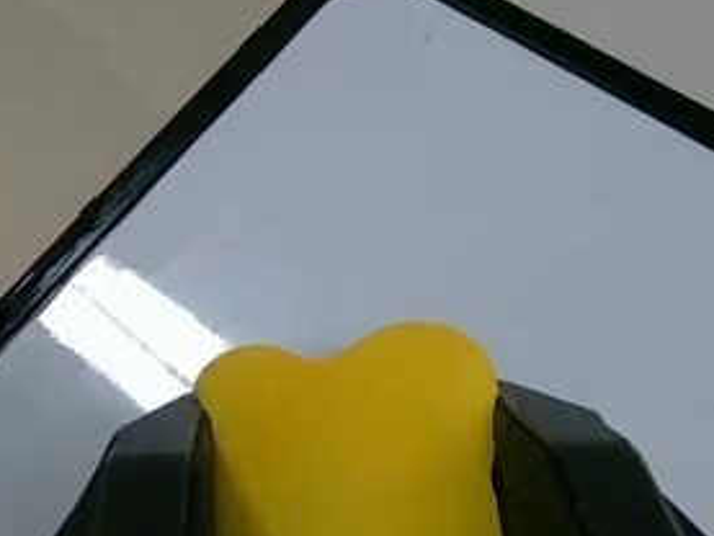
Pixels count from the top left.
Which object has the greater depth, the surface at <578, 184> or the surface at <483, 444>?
surface at <578, 184>
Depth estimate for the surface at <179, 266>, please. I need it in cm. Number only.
13.7
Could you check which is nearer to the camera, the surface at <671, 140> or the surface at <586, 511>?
surface at <586, 511>
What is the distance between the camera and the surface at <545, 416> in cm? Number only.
9.4
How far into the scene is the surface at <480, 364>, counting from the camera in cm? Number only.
10.3
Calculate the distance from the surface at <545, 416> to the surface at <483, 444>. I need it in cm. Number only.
0.7
